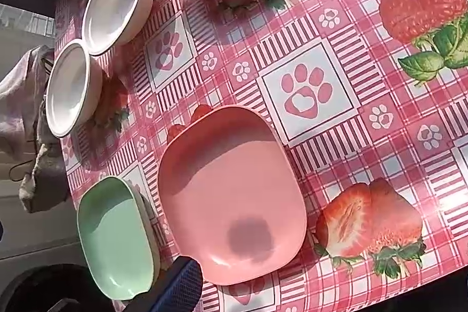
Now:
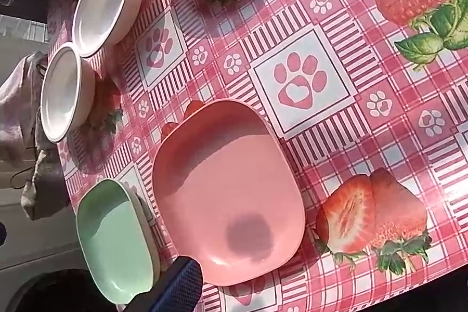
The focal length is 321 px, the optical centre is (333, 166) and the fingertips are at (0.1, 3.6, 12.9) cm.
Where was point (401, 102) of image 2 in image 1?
[401, 116]
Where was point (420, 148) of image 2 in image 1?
[418, 160]
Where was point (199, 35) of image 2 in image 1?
[210, 41]
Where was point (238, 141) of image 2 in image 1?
[244, 146]
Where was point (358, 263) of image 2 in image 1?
[355, 267]
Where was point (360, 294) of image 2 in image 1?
[357, 296]
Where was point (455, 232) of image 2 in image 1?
[448, 240]
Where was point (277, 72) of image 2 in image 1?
[284, 82]
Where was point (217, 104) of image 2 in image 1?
[224, 110]
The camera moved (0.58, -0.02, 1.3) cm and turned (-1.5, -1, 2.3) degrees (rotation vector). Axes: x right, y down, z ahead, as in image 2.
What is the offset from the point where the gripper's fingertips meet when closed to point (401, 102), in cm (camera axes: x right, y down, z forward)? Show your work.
Match in image 1: (401, 116)
Lens distortion: small
Without the rotation = (401, 116) rotated by (1.5, 1, -2.3) degrees = (405, 104)
Shift in x = 405 - 401 = 4 px, too small to triangulate
Depth by eye ≈ 22.8 cm
Right of the camera ≈ 4.9 cm
Down from the camera ≈ -4.7 cm
From the fingertips = (right, down, depth) - fingertips = (4.9, -4.7, 22.8) - (0.1, 3.6, 12.9) = (4.8, -8.3, 9.9) cm
Is that point where the fingertips would close? no
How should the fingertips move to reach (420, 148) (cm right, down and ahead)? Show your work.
Match in image 1: (418, 160)
Lens distortion: small
Without the rotation = (418, 160) rotated by (1.5, 1, -2.3) degrees = (424, 148)
Shift in x = 424 - 420 = 4 px, too small to triangulate
Depth by eye ≈ 22.5 cm
Right of the camera = (x - centre x) · depth / focal length = (420 - 333) · 22.5 / 321 = 6.1 cm
Down from the camera = (y - centre y) · depth / focal length = (148 - 166) · 22.5 / 321 = -1.3 cm
From the fingertips = (right, down, depth) - fingertips = (6.1, -1.3, 22.5) - (0.1, 3.6, 12.9) = (6.0, -4.9, 9.6) cm
Is that point where the fingertips would close? no
